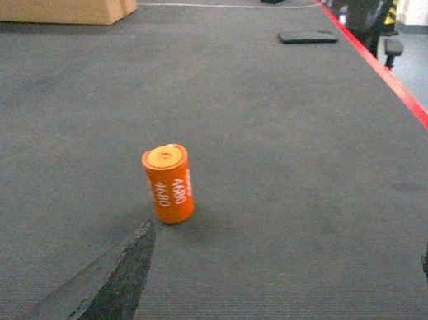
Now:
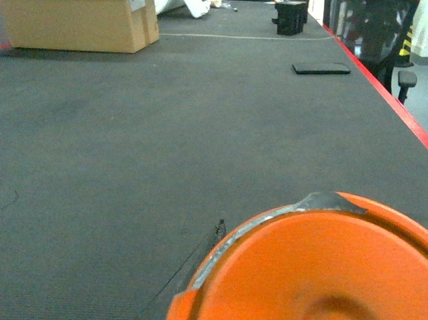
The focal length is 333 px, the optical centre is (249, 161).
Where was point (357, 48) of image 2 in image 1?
[342, 16]
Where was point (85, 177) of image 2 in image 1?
[66, 157]
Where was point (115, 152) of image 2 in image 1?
[97, 130]
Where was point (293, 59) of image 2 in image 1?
[279, 28]
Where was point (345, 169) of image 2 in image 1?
[337, 141]
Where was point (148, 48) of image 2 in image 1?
[126, 18]
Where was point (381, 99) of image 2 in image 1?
[369, 69]
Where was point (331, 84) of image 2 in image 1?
[318, 53]
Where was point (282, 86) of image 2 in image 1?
[268, 57]
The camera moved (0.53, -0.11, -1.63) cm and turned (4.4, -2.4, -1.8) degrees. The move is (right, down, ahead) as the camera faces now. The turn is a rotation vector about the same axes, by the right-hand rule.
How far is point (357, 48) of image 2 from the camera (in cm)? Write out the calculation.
Same point in image 1: (342, 16)
Lens distortion: small
With the camera's turn undone = (342, 16) rotated by (-4.4, 2.4, 1.8) degrees = (358, 47)
Parallax in x = 358 - 357 = 1 px, too small to triangulate
Depth by eye: about 183.0 cm
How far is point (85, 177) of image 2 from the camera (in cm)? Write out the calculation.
Same point in image 1: (66, 157)
Lens distortion: small
With the camera's turn undone = (66, 157) rotated by (-4.4, 2.4, 1.8) degrees = (83, 177)
Parallax in x = 83 - 85 = -2 px, too small to triangulate
Depth by eye: about 49.8 cm
